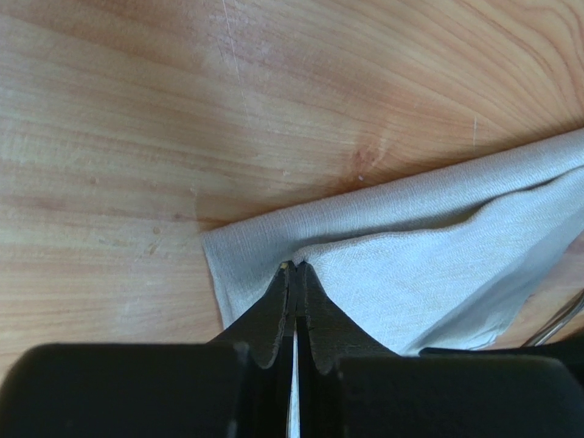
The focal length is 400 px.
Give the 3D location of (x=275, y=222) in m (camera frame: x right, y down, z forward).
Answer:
(-0.006, 0.001, 0.147)

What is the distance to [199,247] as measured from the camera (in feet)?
0.480

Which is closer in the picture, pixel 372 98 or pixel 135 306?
pixel 372 98

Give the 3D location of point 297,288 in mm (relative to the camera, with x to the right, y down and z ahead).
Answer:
(2, 20, 114)

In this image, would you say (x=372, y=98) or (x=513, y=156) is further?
(x=513, y=156)

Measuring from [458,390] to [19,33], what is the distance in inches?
4.02

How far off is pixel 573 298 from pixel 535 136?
0.323 meters

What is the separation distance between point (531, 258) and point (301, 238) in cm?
18.8

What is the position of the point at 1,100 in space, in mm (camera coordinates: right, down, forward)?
(-66, -27, 90)

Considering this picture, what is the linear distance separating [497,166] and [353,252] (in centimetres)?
7.5

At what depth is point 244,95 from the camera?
0.112 meters

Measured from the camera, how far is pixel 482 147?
6.76 inches

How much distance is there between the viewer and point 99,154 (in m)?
0.108

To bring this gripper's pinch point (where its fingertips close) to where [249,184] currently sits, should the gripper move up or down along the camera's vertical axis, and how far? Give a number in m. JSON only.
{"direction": "up", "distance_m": 0.032}

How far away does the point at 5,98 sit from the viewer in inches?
3.55

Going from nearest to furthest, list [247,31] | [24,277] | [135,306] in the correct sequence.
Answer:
1. [247,31]
2. [24,277]
3. [135,306]

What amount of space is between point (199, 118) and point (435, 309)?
204mm

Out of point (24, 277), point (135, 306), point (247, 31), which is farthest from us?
point (135, 306)

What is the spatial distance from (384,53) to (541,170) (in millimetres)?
108

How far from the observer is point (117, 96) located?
0.326ft

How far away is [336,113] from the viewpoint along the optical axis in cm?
12.9

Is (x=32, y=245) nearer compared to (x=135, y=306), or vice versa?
(x=32, y=245)

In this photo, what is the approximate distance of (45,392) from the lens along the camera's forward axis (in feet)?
0.101

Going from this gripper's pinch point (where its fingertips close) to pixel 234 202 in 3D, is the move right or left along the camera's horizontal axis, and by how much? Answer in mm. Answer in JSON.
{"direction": "left", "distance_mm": 22}

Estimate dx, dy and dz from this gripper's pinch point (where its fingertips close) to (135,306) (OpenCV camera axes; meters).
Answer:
(-0.063, 0.014, 0.006)

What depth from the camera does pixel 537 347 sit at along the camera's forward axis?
28.5 centimetres

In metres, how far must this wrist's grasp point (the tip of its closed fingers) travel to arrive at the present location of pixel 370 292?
0.068
